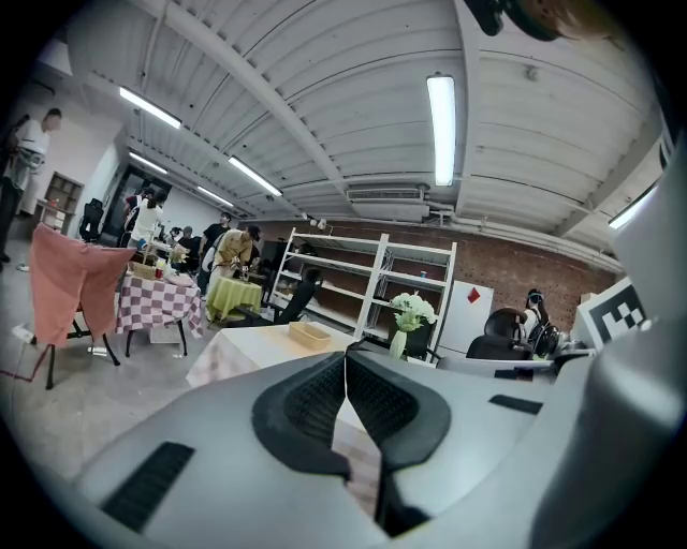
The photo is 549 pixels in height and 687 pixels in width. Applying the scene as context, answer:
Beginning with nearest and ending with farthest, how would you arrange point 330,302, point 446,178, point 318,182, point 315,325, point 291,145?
point 315,325, point 446,178, point 291,145, point 318,182, point 330,302

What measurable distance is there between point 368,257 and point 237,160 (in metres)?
2.904

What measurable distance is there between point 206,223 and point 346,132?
550.4cm

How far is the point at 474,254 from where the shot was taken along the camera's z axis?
2.232 meters

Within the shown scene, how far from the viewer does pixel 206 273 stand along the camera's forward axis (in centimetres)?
230.8

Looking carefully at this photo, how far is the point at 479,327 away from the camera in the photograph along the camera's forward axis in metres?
1.537

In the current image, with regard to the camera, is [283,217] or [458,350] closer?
[458,350]

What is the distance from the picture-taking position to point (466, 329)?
63.09 inches

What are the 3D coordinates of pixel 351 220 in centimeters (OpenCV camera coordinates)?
(18.5, -115.9, 339.3)

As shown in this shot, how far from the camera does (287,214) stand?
15.071 ft

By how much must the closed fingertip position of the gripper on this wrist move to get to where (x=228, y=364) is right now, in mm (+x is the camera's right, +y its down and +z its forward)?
(-336, 205, 262)

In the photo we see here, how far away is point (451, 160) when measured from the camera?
1.213m

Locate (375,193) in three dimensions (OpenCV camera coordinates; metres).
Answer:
(0.524, -1.314, 2.458)

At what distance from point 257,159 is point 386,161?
2381 millimetres

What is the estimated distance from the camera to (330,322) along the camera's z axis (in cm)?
300.8

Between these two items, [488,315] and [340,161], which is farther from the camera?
[340,161]

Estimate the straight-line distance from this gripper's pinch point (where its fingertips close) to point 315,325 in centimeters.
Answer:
82.3

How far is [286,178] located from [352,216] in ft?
5.346

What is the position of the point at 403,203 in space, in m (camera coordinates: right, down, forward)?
(0.967, -1.143, 2.404)

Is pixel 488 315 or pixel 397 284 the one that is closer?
pixel 488 315

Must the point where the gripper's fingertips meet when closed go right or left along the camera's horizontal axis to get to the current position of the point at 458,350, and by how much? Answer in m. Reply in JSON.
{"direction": "right", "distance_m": 1.368}

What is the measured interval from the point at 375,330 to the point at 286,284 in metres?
2.015

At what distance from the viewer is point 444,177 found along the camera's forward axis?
144.9 cm

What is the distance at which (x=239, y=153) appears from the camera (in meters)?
2.366

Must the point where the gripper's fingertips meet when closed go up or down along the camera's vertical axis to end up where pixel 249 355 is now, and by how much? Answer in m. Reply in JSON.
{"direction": "down", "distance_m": 0.155}

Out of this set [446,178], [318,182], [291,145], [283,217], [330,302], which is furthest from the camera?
[283,217]

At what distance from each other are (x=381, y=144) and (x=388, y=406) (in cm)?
243.3
